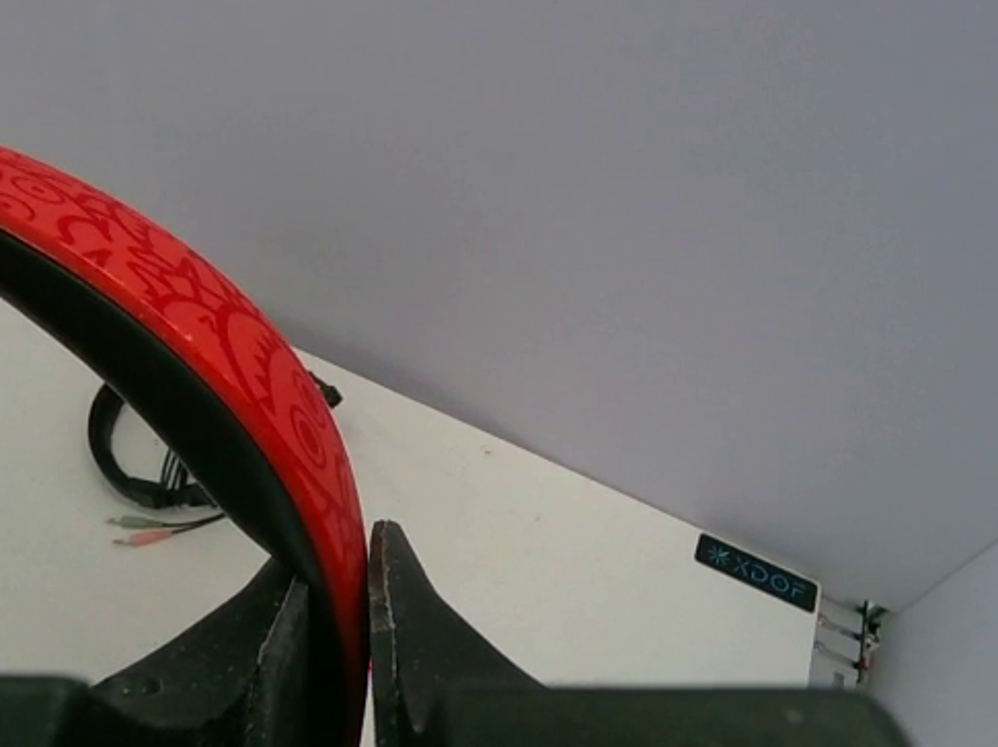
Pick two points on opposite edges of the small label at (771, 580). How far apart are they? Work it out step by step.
Physical span ≈ 11.3 cm
Edges: (696, 546), (816, 600)
Apparent span = √((816 − 696)² + (600 − 546)²) = 132 px
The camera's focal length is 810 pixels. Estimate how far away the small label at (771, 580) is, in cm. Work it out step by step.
Distance from the camera = focal length × physical span / apparent span = 810 × 11.3 / 132 = 69.3 cm
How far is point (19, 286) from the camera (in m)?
0.097
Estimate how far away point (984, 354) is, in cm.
52.8
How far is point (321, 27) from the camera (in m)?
0.578
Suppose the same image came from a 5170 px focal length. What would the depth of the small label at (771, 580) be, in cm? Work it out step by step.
Distance from the camera = focal length × physical span / apparent span = 5170 × 11.3 / 132 = 442.6 cm
